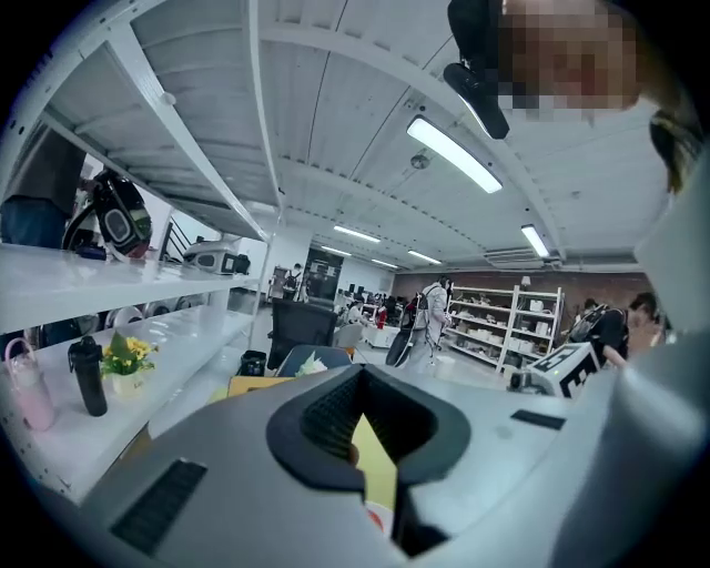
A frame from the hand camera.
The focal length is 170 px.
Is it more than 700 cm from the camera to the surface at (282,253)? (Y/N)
N
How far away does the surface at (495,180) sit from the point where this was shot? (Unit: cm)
The camera is 131.5 cm from the surface at (495,180).
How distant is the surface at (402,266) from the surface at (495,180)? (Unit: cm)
About 411.8 cm.
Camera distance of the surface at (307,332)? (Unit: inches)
47.2 in from the camera.
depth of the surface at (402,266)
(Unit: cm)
Depth: 539.9 cm.
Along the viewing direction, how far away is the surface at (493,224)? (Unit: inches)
Its depth is about 106.5 in.
